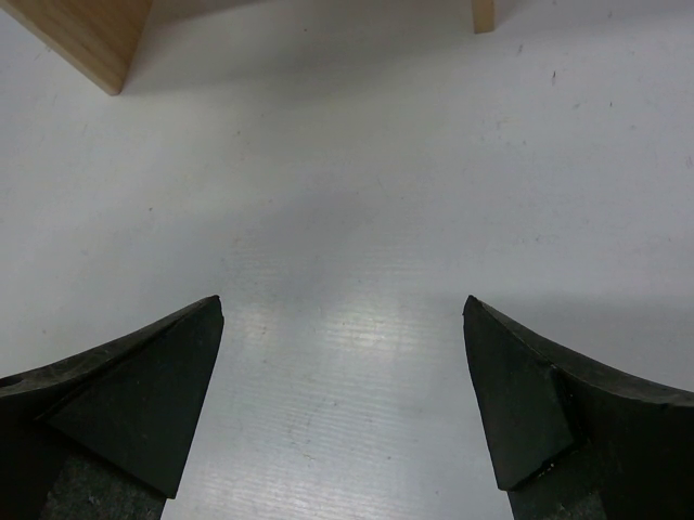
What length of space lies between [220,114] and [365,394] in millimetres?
285

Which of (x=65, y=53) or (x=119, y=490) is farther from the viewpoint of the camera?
(x=65, y=53)

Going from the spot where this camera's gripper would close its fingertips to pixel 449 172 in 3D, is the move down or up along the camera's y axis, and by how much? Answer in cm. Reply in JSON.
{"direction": "up", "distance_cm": 7.8}

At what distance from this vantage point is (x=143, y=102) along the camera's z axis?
0.44 metres

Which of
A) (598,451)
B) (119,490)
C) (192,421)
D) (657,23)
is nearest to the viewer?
(598,451)

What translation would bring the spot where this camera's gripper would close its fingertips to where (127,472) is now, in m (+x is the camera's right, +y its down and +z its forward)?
(-0.044, 0.028, -0.059)

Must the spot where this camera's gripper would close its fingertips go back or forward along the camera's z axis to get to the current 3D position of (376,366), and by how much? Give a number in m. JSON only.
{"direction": "forward", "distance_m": 0.118}

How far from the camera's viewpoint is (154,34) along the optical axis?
47.3cm

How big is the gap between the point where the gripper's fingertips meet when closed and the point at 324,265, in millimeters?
155

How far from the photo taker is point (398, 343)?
0.876 feet

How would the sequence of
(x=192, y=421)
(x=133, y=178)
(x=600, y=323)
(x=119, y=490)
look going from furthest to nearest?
(x=133, y=178) → (x=600, y=323) → (x=192, y=421) → (x=119, y=490)

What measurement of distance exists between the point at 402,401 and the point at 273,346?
0.10 meters

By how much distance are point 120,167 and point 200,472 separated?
29.6cm

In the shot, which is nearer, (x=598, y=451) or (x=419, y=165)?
(x=598, y=451)

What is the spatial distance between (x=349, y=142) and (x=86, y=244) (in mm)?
264

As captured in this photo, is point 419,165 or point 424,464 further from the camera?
point 419,165

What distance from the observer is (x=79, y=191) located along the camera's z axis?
1.386 ft

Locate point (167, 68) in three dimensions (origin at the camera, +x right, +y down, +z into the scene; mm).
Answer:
(-197, -198, 443)

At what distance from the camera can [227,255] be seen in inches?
13.18

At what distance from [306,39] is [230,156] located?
13.1 cm

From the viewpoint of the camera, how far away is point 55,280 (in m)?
0.39

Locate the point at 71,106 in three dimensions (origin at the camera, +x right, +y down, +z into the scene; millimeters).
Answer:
(-324, -172, 479)

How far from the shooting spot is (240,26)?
0.43 meters

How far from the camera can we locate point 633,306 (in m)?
0.23

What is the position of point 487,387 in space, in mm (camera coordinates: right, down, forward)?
(38, 37, 122)

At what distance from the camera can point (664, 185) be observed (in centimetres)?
24.7

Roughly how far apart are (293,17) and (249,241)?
23.0cm
